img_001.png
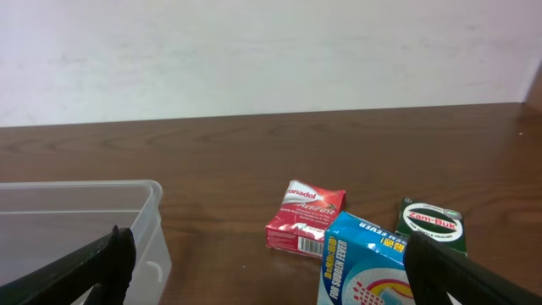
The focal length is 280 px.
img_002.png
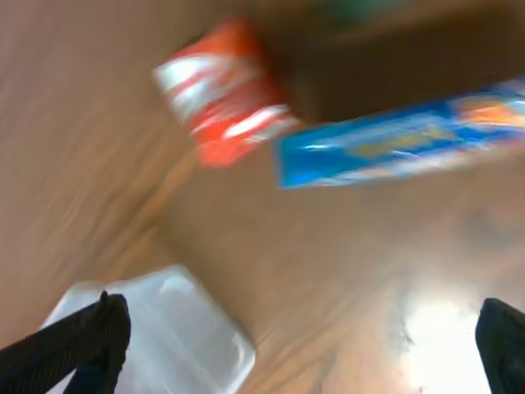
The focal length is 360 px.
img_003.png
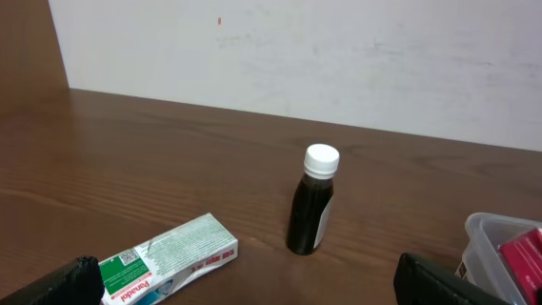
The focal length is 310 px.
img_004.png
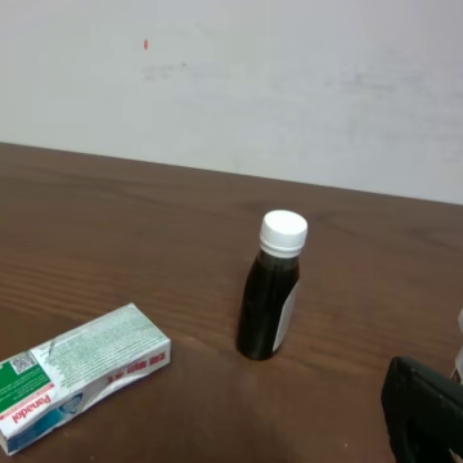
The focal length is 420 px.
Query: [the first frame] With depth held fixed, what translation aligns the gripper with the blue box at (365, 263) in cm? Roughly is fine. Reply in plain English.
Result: Jog 6 cm to the right and 7 cm down.
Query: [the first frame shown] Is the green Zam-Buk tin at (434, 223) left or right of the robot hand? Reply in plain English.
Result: Right for the green Zam-Buk tin at (434, 223).
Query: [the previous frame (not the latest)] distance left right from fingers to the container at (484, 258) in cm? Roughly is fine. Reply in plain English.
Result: Best guess: 15 cm to the right.
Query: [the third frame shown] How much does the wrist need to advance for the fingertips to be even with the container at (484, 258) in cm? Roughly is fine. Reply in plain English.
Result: 8 cm in the pointing direction.
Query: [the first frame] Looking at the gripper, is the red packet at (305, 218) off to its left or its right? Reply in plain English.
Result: Right, I think.
